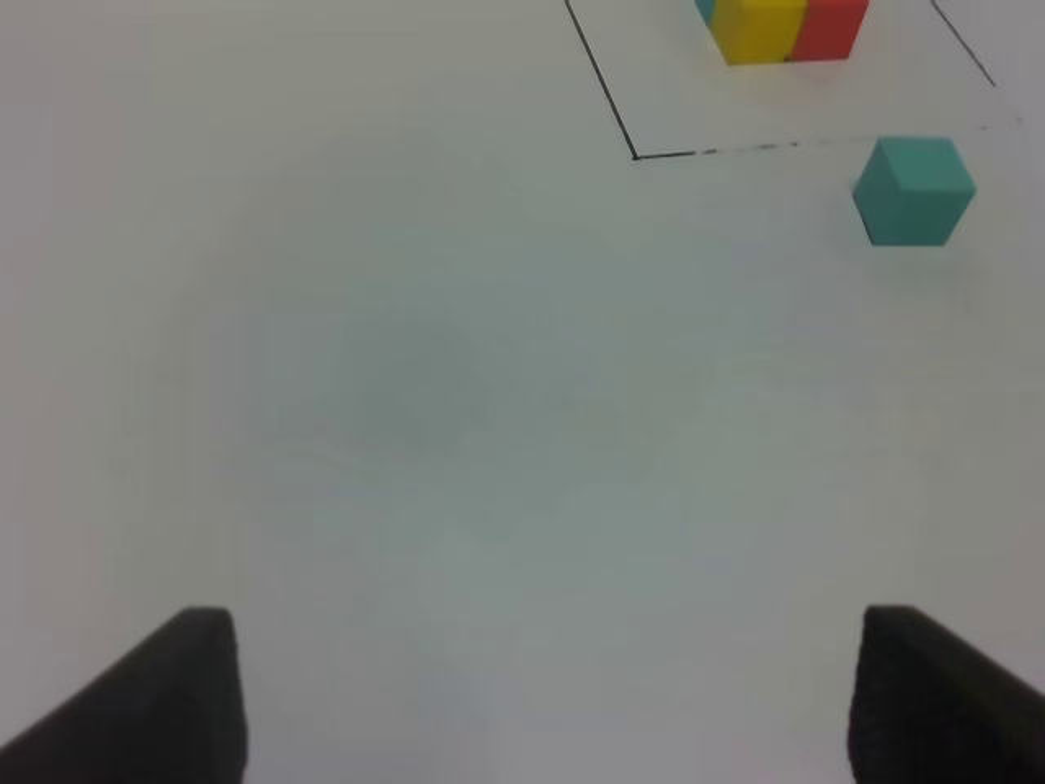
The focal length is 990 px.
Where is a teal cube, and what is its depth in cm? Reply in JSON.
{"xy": [916, 188], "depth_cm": 47.1}
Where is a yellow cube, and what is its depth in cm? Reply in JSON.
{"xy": [756, 31], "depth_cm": 56.5}
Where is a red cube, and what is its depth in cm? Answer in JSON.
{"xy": [833, 23], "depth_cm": 56.8}
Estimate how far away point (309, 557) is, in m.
0.374
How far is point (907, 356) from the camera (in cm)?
45.6
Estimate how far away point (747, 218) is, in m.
0.504
